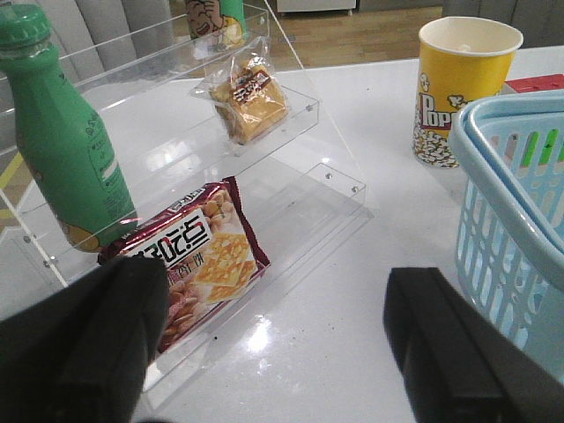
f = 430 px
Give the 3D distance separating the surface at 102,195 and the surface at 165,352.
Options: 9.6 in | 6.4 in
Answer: 6.4 in
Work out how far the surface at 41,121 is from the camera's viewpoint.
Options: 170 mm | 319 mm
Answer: 319 mm
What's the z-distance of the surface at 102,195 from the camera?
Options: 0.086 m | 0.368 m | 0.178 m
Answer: 0.368 m
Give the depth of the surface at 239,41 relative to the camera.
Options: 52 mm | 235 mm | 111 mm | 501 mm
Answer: 501 mm
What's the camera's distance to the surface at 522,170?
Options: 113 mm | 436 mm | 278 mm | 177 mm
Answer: 436 mm
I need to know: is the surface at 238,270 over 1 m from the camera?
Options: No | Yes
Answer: No
